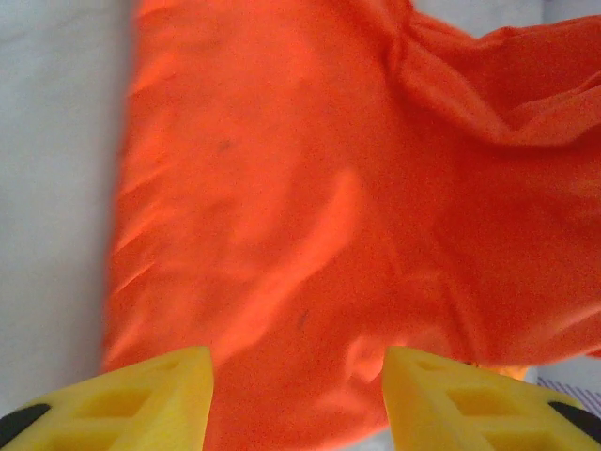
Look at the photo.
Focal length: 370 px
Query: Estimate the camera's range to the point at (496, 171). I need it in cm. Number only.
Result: 27.4
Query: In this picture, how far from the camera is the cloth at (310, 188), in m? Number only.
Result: 0.224
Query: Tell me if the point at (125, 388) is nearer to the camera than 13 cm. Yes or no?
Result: Yes.
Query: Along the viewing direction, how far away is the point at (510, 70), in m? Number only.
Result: 0.279
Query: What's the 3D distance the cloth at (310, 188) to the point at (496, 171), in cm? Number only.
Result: 15.1
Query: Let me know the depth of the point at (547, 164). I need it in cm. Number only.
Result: 24.6
